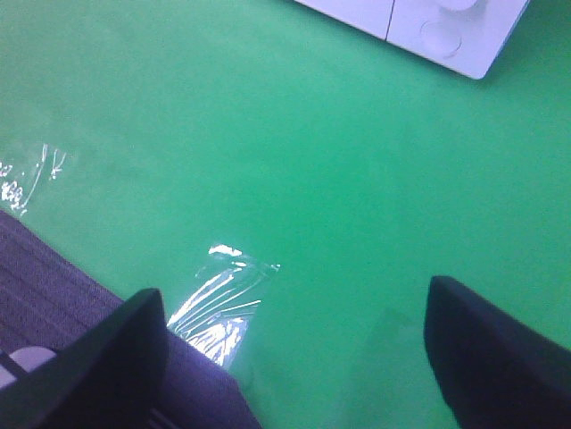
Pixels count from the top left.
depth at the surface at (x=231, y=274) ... 36 cm
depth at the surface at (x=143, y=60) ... 45 cm
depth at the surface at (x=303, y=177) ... 39 cm
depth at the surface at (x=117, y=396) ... 10 cm
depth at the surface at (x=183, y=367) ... 34 cm
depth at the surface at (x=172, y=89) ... 43 cm
